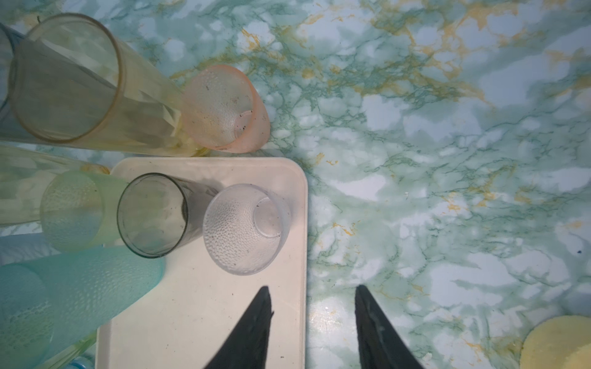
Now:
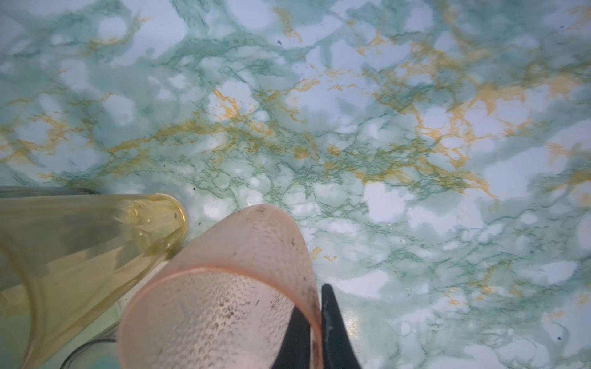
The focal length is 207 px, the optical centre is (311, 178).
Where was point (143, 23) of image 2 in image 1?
out of view
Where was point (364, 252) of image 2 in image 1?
[362, 158]
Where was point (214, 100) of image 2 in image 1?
[241, 37]
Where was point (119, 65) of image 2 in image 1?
[177, 18]
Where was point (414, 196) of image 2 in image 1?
[409, 105]
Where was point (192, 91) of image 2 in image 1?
[225, 32]
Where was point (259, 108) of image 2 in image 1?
[275, 40]
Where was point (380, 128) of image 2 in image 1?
[376, 49]
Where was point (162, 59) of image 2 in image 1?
[205, 11]
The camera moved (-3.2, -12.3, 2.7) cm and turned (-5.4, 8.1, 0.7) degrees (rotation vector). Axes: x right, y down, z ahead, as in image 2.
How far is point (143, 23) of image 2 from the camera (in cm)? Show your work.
Match in image 1: out of view, so can't triangulate
Depth by eye ~ 21.1 cm
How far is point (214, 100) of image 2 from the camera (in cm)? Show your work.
Match in image 1: (241, 37)
Lens distortion: small, but non-square pixels can throw off triangulation
Depth by eye ~ 21.5 cm
